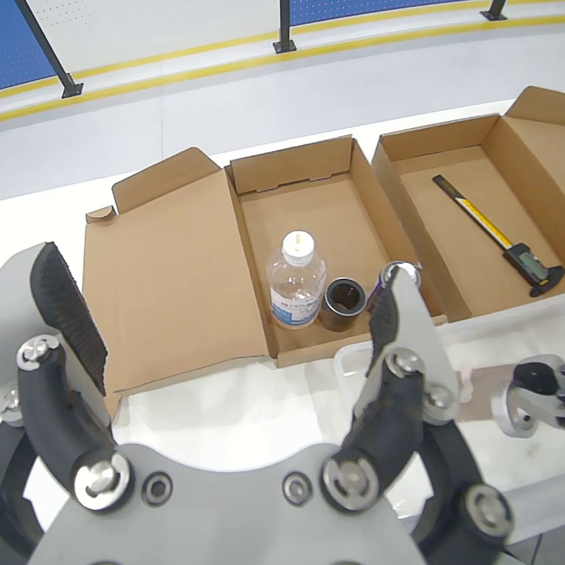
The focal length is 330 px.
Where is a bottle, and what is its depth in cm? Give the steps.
Location: (297, 270)
Edge pixels: (269, 283), (325, 276)
Apparent size = sqrt((325 - 269)**2 + (283 - 276)**2) = 56 px
Physical size ~ 6.1 cm
Distance from the camera = focal length * physical size / apparent size = 330 * 6.1 / 56 = 35.9 cm
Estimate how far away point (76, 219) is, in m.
0.60
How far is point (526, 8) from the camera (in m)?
2.17
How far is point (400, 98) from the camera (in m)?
1.86
